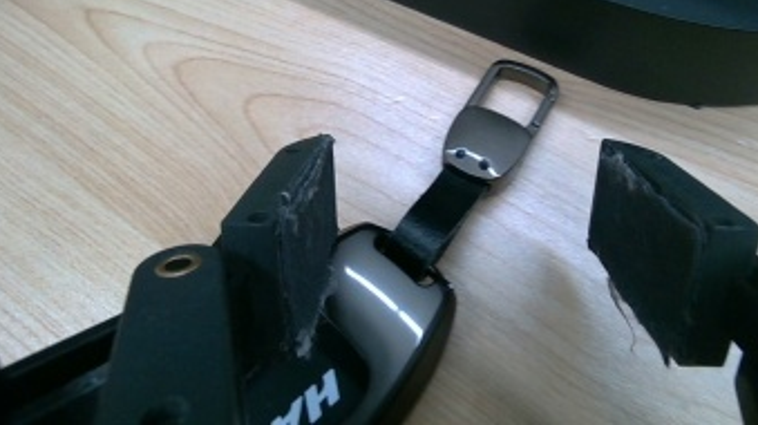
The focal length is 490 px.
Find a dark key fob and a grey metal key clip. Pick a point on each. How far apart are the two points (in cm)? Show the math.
Dark key fob: pixel (361, 376), depth ≈ 8.1 cm
Grey metal key clip: pixel (488, 139), depth ≈ 12.7 cm
Difference in the image plane ≈ 4.9 cm
Depth difference = 12.7 − 8.1 = 4.6 cm
Straight-line distance = √(difference in the image plane² + depth difference²) = √(4.9² + 4.6²) = 6.7 cm
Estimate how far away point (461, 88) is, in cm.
14.5
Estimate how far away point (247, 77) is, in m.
0.150
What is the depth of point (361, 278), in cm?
8.9
